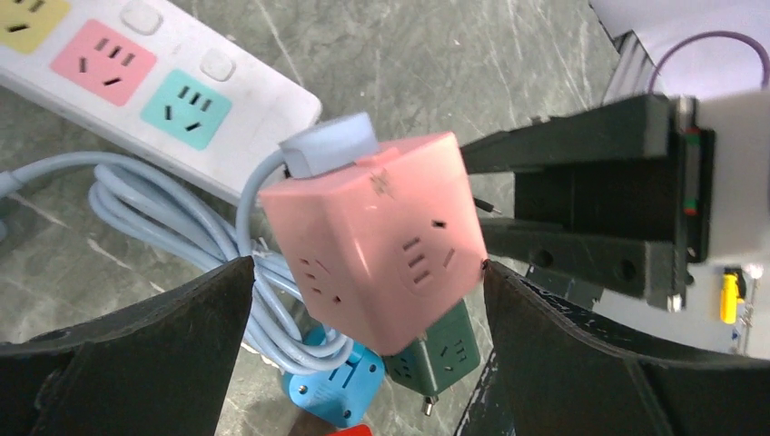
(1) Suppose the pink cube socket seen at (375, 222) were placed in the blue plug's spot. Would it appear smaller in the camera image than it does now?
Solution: yes
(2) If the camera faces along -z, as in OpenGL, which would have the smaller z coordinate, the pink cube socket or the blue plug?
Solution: the blue plug
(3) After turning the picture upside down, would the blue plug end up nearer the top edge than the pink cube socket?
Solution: yes
